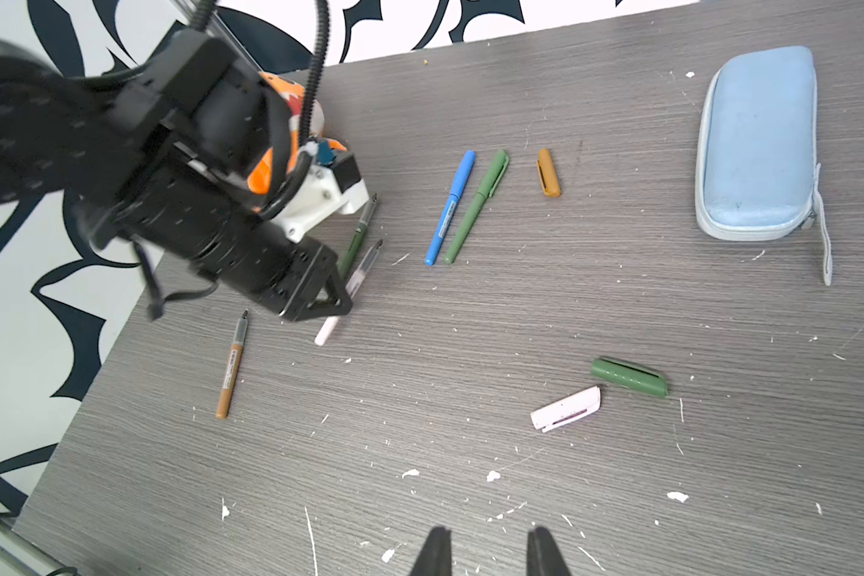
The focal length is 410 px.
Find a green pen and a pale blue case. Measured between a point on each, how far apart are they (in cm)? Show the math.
Green pen: pixel (499, 166), depth ≈ 45.5 cm
Pale blue case: pixel (759, 196), depth ≈ 31.1 cm
Offset across the image ≈ 20.7 cm
Depth offset = 45.5 − 31.1 = 14.4 cm
Total distance = √(offset across the image² + depth offset²) = √(20.7² + 14.4²) = 25.2 cm
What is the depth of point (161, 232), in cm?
26.3
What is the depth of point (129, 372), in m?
0.540
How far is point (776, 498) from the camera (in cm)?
26.7
